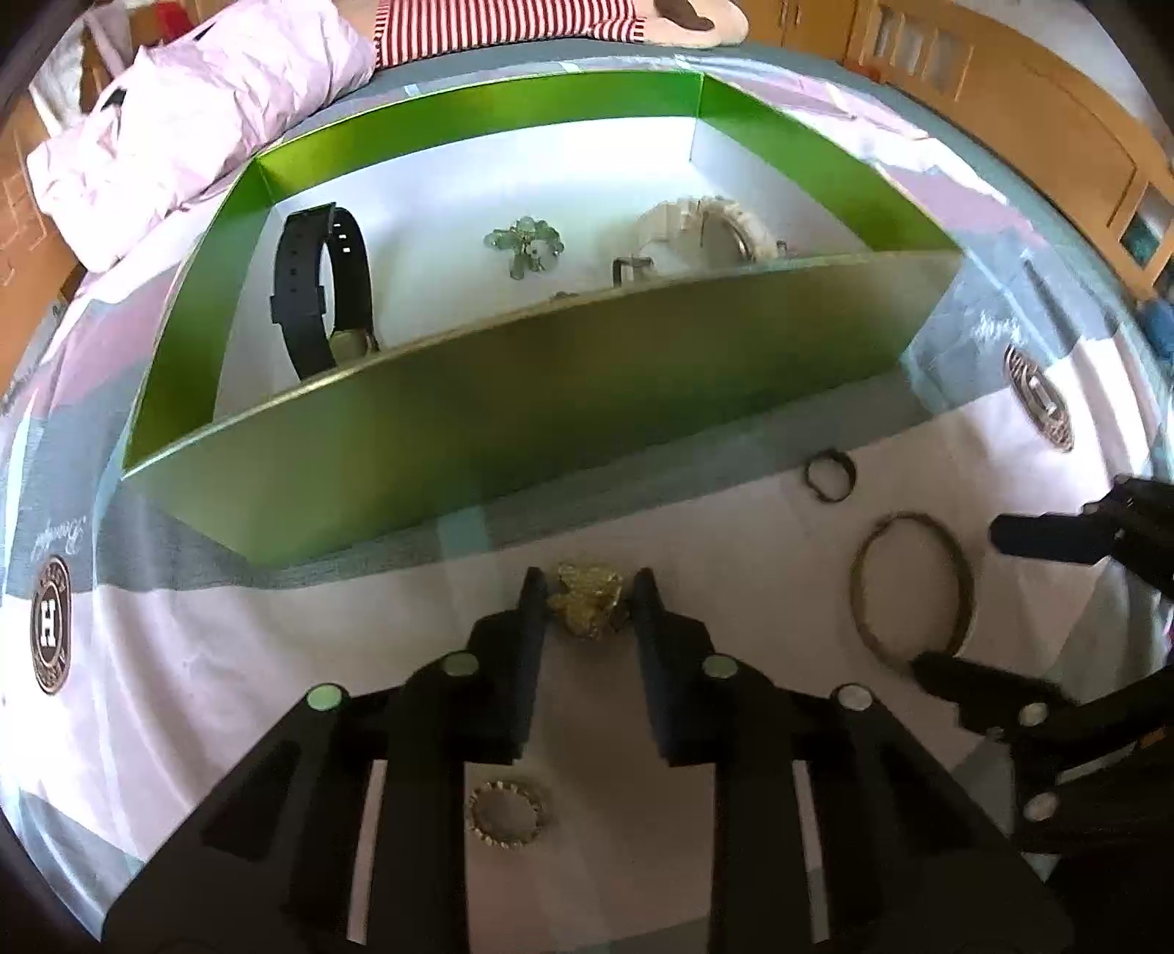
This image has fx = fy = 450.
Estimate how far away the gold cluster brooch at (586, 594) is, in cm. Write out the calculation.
Real span ≈ 2.1 cm
Opposite edges: (585, 638), (588, 564)
Span in the image = √((588 - 585)² + (638 - 564)²) = 74 px
Depth = focal length × real span / span in the image = 450 × 2.1 / 74 = 12.8 cm
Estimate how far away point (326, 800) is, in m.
0.046
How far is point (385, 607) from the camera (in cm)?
12.3
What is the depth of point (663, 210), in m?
0.175
